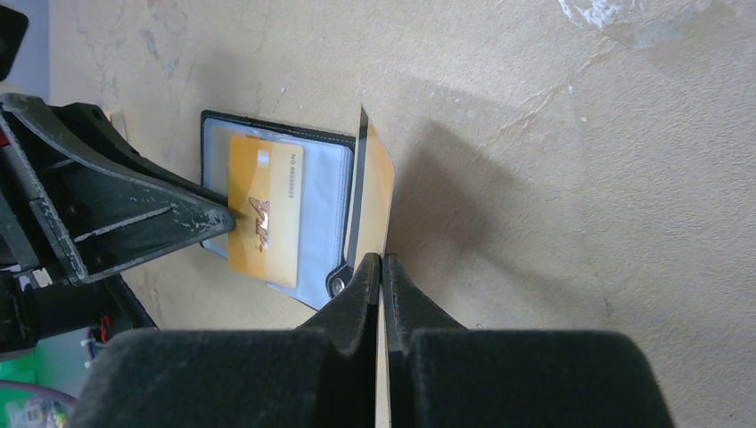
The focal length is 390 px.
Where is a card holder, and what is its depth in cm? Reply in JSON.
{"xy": [324, 272], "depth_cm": 21.7}
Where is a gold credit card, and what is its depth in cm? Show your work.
Location: (263, 160)
Opposite edges: (260, 279), (267, 140)
Size in pixels = sqrt((267 - 260)^2 + (279 - 140)^2) = 139 px
Real size ≈ 8.6 cm
Depth = focal length * real size / size in pixels = 390 * 8.6 / 139 = 24.1 cm
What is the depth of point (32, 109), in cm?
19.6
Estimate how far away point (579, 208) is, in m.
0.142
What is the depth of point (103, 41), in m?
0.386
